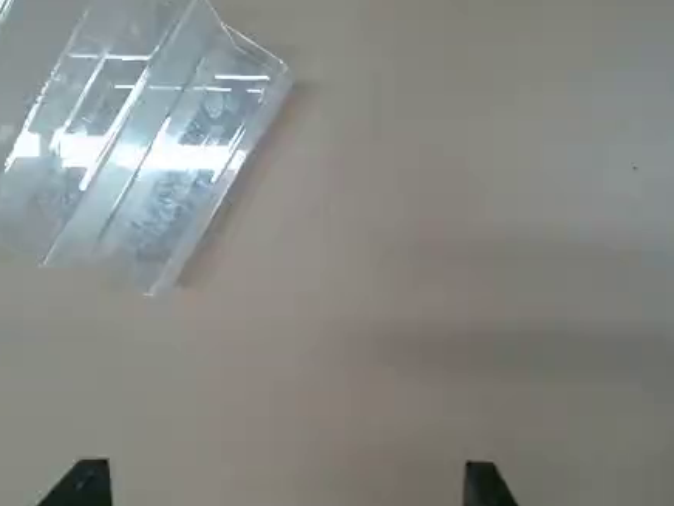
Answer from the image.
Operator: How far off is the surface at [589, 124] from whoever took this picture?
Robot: 0.585 meters
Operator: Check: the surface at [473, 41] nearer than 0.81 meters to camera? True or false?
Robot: true
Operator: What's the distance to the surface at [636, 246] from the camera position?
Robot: 0.596 meters
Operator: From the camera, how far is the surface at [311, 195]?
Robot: 0.587 meters
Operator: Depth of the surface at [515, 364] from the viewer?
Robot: 0.605 meters
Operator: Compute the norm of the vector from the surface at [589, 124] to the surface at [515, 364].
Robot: 0.245 meters
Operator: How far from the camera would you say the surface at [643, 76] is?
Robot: 0.582 meters
